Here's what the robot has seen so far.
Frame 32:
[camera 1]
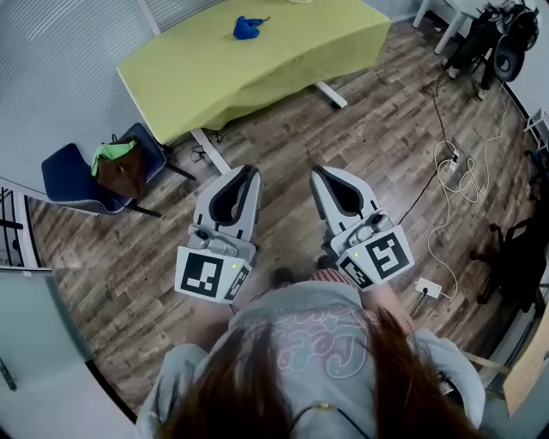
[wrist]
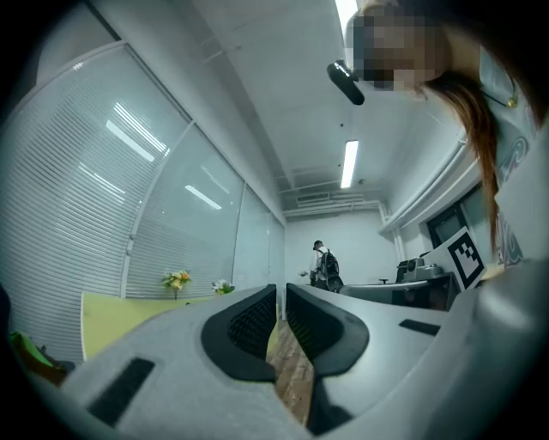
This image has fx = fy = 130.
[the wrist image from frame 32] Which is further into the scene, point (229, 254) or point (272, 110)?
The more distant is point (272, 110).
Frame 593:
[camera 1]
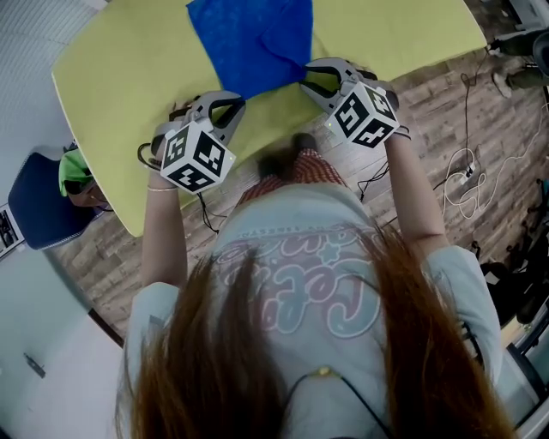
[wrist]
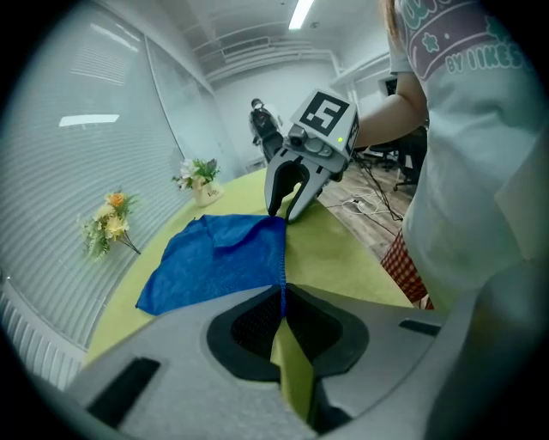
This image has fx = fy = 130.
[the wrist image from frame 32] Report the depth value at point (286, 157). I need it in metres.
2.70 m from the camera.
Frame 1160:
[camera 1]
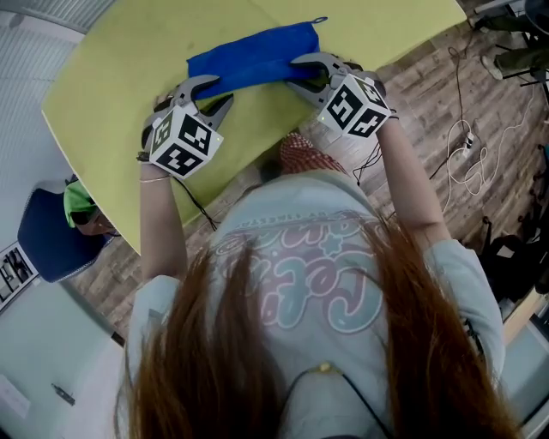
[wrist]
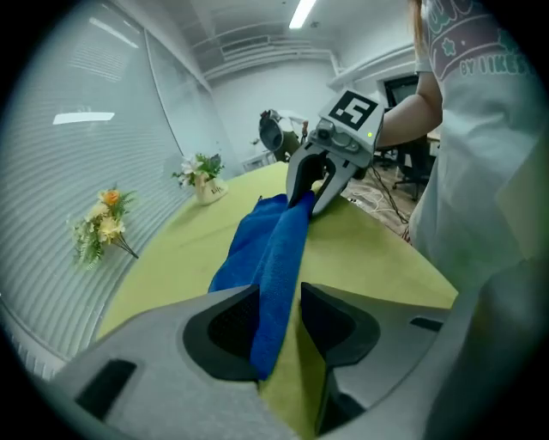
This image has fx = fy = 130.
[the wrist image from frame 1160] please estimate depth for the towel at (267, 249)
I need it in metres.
Roughly 0.14 m from the viewpoint.
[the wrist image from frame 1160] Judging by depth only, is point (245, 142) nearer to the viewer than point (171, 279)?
No
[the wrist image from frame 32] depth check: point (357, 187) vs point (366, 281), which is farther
The farther one is point (357, 187).
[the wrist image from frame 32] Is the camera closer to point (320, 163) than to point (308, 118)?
No
